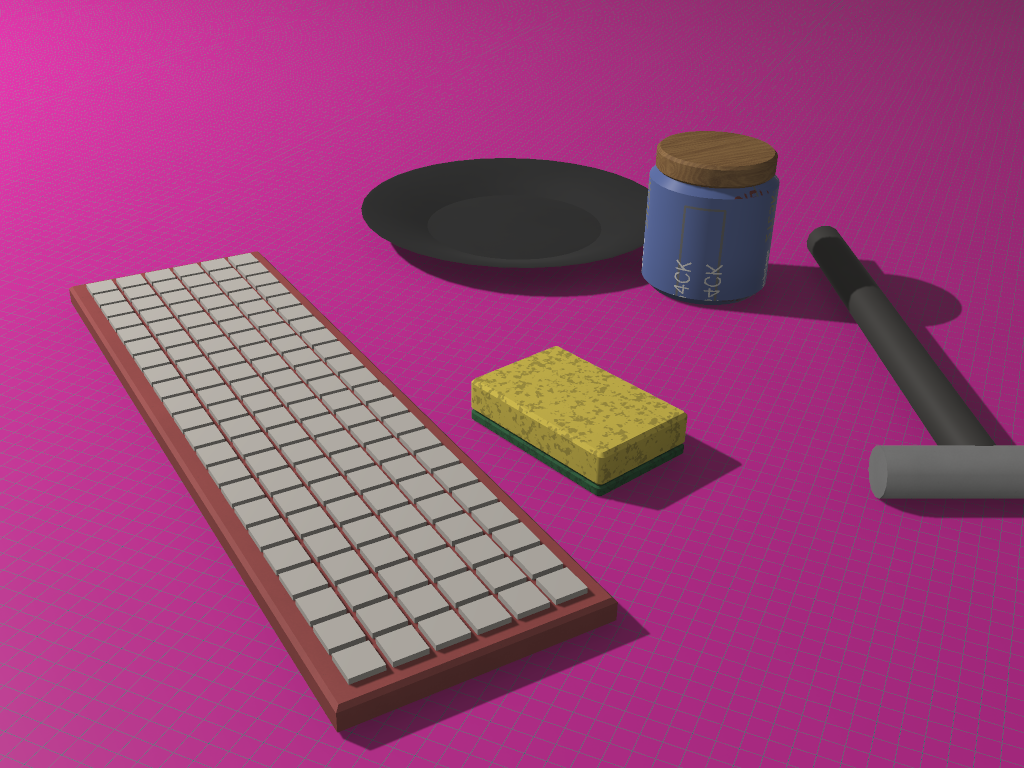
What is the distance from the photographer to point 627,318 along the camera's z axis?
0.764m

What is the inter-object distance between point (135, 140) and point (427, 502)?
0.668 metres

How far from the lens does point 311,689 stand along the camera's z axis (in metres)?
0.458

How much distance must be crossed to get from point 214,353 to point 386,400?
0.118 meters

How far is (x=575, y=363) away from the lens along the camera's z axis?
65.4cm

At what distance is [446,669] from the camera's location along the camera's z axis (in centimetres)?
45.7

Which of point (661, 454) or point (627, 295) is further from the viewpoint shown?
point (627, 295)

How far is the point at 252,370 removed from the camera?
656mm

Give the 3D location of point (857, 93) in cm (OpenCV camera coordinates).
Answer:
(37.8, -31.8, 126.9)

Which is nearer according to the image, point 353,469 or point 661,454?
point 353,469

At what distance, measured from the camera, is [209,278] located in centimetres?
76.4

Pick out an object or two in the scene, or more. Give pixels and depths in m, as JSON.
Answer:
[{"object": "keyboard", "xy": [334, 490], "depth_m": 0.554}, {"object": "sponge", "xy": [579, 419], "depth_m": 0.600}]

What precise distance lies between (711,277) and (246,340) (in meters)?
0.304

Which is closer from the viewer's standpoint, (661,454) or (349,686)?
(349,686)

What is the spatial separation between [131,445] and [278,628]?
0.184m

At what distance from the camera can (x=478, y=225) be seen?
0.892 meters

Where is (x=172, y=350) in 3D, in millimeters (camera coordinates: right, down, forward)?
(-198, -20, 675)

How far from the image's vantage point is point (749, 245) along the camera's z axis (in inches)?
30.06
